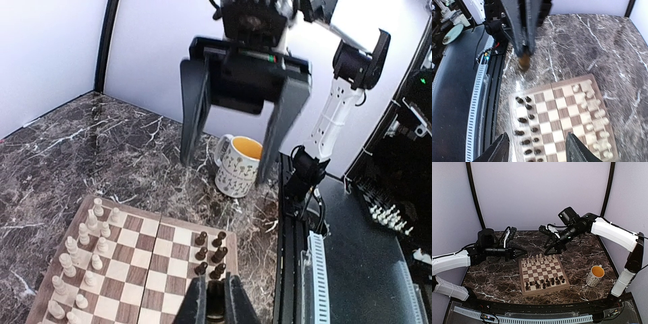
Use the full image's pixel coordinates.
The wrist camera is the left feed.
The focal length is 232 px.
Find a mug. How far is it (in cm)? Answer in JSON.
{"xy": [240, 164], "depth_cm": 47.8}
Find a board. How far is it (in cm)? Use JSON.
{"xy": [169, 256], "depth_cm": 34.0}
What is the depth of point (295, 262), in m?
0.43
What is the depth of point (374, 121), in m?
0.65
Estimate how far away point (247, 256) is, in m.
0.41
